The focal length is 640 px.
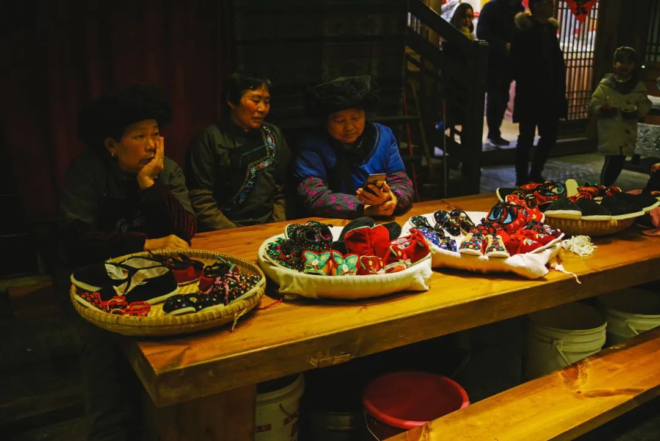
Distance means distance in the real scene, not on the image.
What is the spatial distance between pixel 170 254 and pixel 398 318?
97cm

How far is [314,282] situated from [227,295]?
12.7 inches

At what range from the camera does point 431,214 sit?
3.24 m

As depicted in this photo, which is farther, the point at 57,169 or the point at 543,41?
the point at 543,41

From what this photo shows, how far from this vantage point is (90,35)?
12.1ft

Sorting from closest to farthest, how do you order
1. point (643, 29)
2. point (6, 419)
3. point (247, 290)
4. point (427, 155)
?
1. point (247, 290)
2. point (6, 419)
3. point (427, 155)
4. point (643, 29)

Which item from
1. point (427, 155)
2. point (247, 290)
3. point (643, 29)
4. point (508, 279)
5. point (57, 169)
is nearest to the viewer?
point (247, 290)

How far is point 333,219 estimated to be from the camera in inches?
134

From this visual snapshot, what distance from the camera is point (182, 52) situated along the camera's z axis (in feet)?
13.1

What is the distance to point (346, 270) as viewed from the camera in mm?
2334

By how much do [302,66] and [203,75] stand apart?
701 millimetres

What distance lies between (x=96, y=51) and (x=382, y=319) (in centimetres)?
254

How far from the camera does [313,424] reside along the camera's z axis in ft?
9.22

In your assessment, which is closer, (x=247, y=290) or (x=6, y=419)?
(x=247, y=290)

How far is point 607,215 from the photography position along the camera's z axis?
3.03 metres

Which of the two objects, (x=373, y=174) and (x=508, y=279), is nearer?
(x=508, y=279)

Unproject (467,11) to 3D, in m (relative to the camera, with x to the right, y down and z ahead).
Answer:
(1.74, -2.64, 8.09)

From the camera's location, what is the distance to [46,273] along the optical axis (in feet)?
12.9

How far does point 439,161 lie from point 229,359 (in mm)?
5295

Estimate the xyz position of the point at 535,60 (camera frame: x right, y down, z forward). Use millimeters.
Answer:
(2162, -1684, 6730)

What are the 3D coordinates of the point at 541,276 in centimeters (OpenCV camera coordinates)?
(87, 23, 265)

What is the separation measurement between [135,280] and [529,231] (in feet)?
5.29

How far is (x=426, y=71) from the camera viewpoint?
21.0ft
